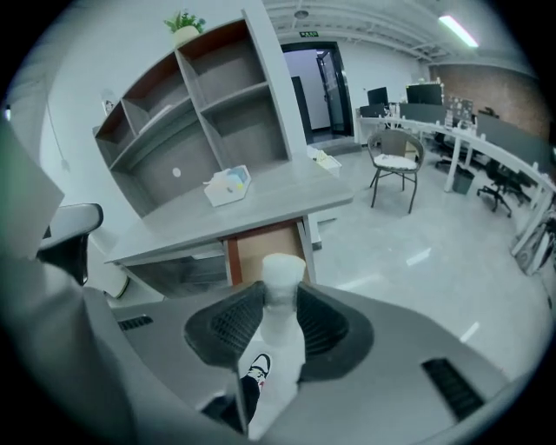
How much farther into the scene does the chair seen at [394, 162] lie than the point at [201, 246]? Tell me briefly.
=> by 58.0 centimetres
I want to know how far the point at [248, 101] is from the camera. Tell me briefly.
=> About 38.8 centimetres from the camera.
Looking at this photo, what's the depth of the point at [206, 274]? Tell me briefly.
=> 66.1 centimetres or so.
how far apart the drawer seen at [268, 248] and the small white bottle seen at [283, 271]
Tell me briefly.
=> roughly 22.2 centimetres
